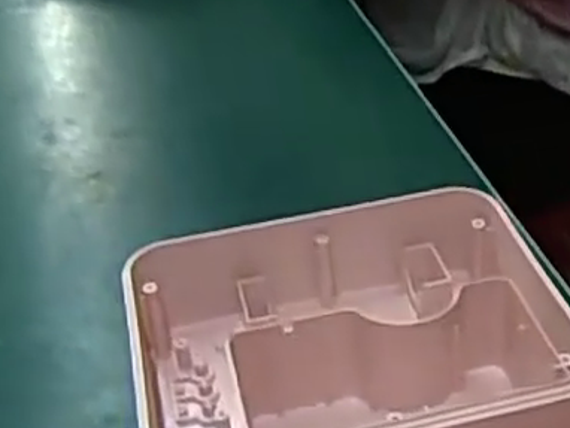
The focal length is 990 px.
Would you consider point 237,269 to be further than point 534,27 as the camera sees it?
No

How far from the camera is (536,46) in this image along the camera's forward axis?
740mm

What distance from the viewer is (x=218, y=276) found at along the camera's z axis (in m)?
0.338

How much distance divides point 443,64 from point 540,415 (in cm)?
49.7

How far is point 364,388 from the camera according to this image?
31.3 cm

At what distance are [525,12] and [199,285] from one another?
46.3 cm

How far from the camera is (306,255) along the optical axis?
0.343m

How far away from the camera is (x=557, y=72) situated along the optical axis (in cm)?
75.7

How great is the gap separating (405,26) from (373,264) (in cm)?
39.4

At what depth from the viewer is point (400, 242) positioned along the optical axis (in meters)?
0.342

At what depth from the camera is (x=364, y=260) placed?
34.3 cm

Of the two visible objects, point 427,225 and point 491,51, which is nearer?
point 427,225

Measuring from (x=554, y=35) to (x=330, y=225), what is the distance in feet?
1.530

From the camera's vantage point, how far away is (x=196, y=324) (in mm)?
346

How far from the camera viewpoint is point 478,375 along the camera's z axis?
0.320 meters

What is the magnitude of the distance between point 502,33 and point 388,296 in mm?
423

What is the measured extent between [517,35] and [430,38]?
0.069 metres

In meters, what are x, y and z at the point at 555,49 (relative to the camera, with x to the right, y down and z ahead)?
(0.207, -0.125, 0.743)

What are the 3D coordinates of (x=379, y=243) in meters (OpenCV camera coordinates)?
(0.033, 0.010, 0.341)

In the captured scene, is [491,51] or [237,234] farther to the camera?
[491,51]

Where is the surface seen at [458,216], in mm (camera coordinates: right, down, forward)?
(60, 1, 337)
